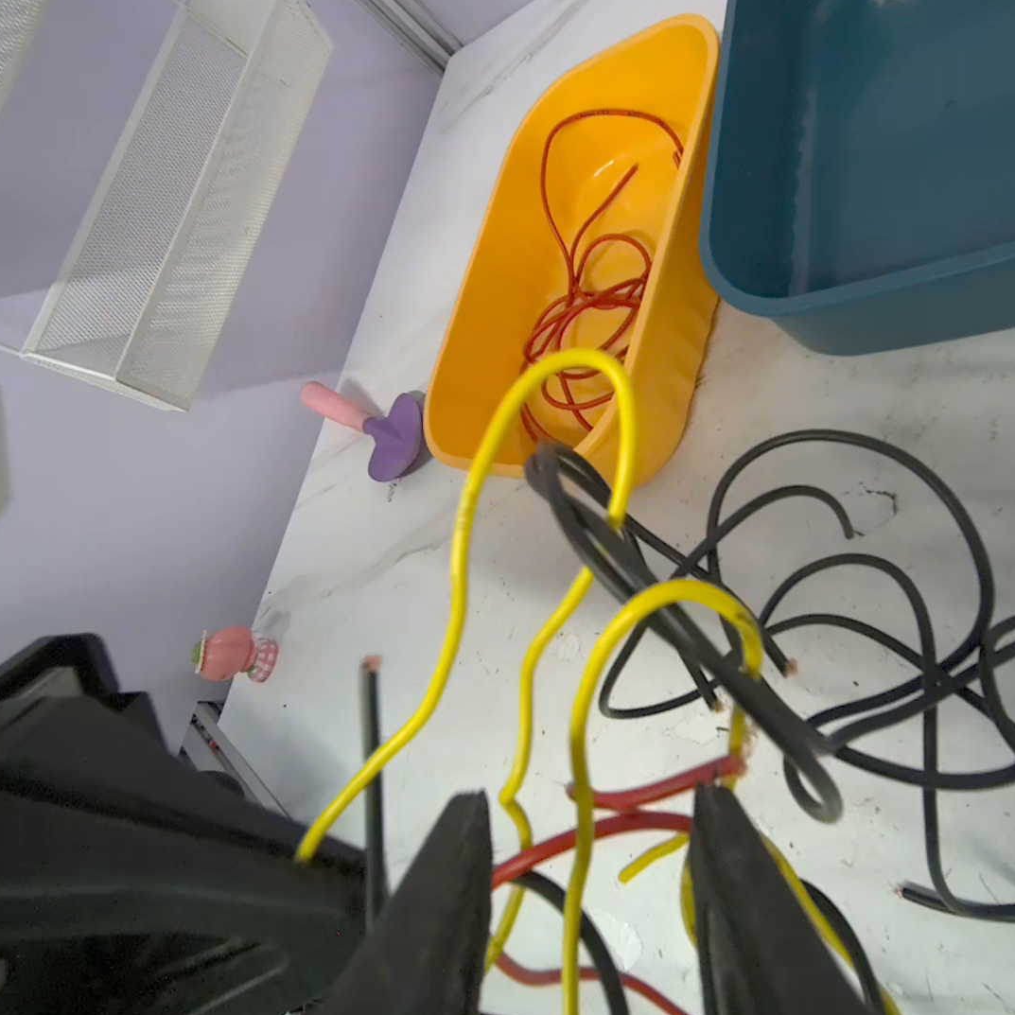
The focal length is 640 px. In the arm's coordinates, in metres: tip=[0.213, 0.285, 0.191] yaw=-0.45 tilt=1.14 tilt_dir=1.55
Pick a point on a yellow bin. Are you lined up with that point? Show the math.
Yellow bin: at (654, 75)
Spot straight below the gripper: (938, 820)
Offset right in the image ≈ -0.045 m
Offset up in the image ≈ 0.357 m
Image right, in the arm's axes = (cos(yaw), sin(yaw)) = (cos(-0.45), sin(-0.45)) = (0.900, -0.435)
Image up, in the arm's axes = (-sin(yaw), cos(yaw)) = (0.435, 0.900)
Move = offset right × image right + offset up × image up = -0.045 × (0.900, -0.435) + 0.357 × (0.435, 0.900) = (0.115, 0.341) m
Goal = tip + move = (0.213, 0.285) + (0.115, 0.341) = (0.328, 0.626) m
Length of the move = √(0.115² + 0.341²) = 0.360 m
Lined up (within 0.02 m)? 0.360 ≥ 0.02, so no
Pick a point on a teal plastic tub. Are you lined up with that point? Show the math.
Teal plastic tub: at (982, 70)
Spot straight below the gripper: (938, 820)
Offset right in the image ≈ 0.091 m
Offset up in the image ≈ 0.269 m
Image right, in the arm's axes = (cos(yaw), sin(yaw)) = (cos(-0.45), sin(-0.45)) = (0.900, -0.435)
Image up, in the arm's axes = (-sin(yaw), cos(yaw)) = (0.435, 0.900)
Move = offset right × image right + offset up × image up = 0.091 × (0.900, -0.435) + 0.269 × (0.435, 0.900) = (0.199, 0.203) m
Goal = tip + move = (0.213, 0.285) + (0.199, 0.203) = (0.412, 0.488) m
Length of the move = √(0.199² + 0.203²) = 0.284 m
Lined up (within 0.02 m)? 0.284 ≥ 0.02, so no
